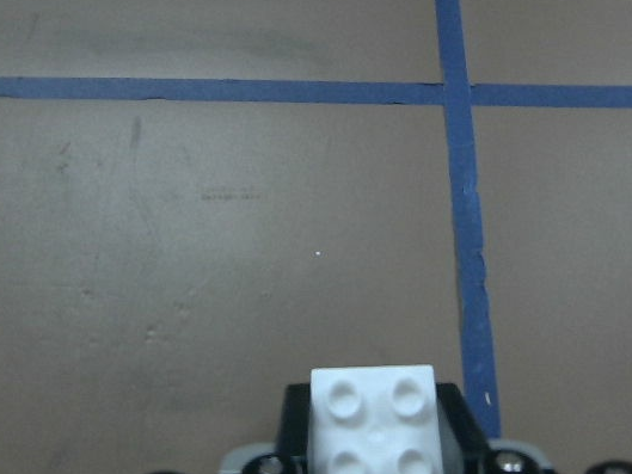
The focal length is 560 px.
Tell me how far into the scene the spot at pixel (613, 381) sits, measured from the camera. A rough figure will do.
17cm.

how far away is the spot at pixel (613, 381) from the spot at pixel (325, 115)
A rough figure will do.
13cm.

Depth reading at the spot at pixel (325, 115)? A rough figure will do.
21cm.

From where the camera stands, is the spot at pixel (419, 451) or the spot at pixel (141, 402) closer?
The spot at pixel (419, 451).

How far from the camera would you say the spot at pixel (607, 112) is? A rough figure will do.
20cm.

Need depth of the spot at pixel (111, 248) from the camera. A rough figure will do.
19cm.

